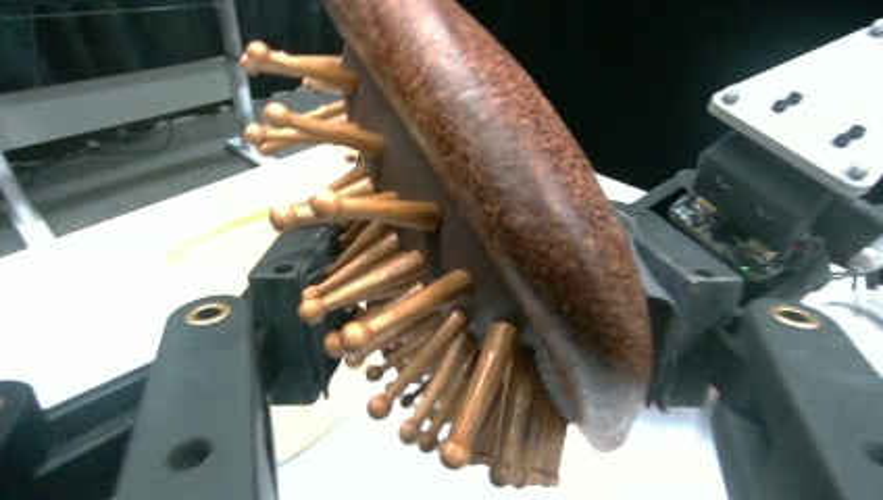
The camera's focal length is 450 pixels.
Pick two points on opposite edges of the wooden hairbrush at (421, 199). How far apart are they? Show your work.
Real size ≈ 9.7 cm
Edges: (338, 59), (563, 438)
Size in the image = sqrt((563 - 338)^2 + (438 - 59)^2) = 441 px
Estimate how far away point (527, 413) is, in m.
0.09
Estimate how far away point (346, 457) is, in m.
0.25
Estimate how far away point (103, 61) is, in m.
1.59
